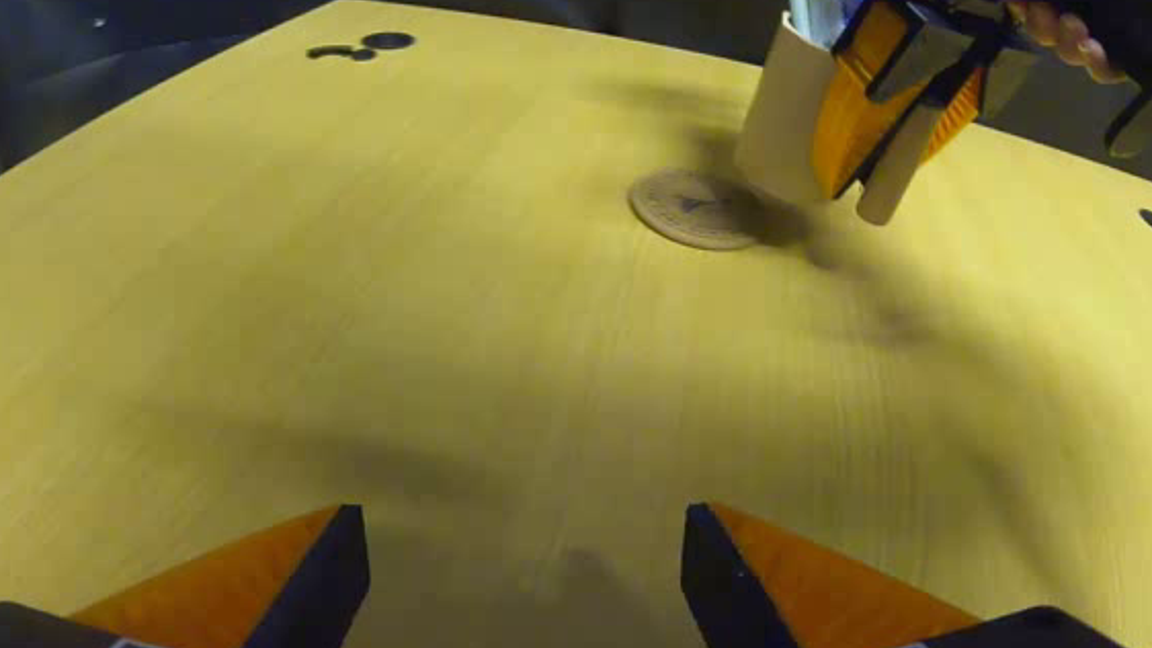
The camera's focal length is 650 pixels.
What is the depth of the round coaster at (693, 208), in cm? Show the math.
True size ≈ 8.2 cm
Edge pixels: (630, 190), (753, 228)
Size in pixels = sqrt((753 - 630)^2 + (228 - 190)^2) = 129 px
Distance from the camera = focal length * true size / size in pixels = 650 * 8.2 / 129 = 41.3 cm
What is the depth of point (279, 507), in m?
0.20
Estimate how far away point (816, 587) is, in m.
0.10
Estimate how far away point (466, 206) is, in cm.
37.9
